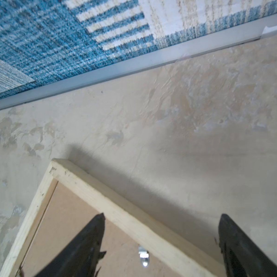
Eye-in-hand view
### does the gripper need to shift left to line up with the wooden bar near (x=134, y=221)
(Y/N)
Y

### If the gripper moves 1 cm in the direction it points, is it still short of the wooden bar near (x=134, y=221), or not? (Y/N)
Y

